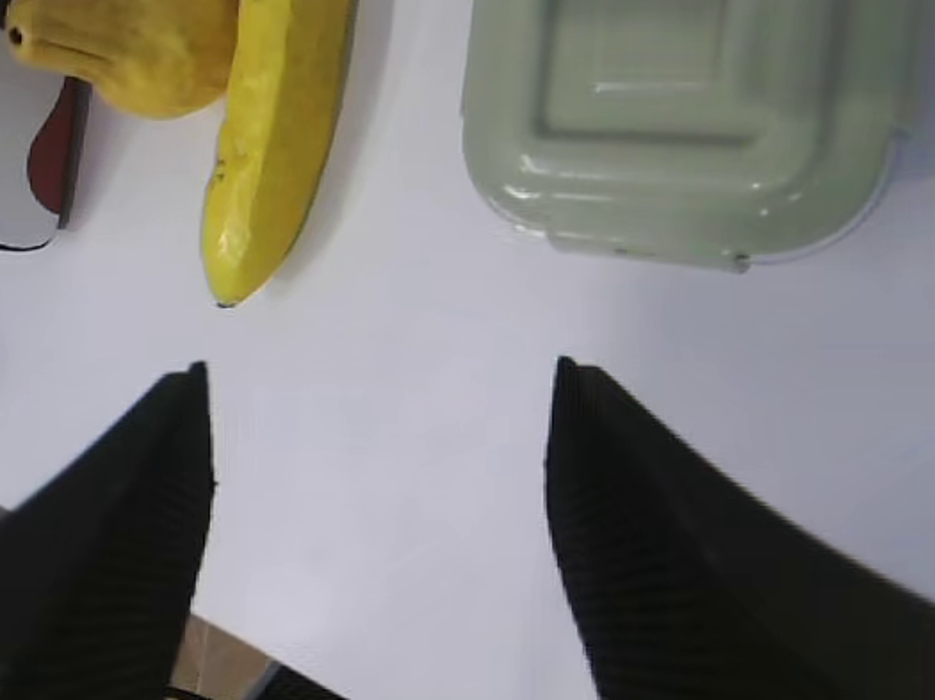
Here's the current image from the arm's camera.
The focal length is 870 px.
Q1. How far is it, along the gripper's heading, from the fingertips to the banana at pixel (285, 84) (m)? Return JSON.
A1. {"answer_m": 0.197}

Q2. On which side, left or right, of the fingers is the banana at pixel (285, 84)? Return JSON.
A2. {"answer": "left"}

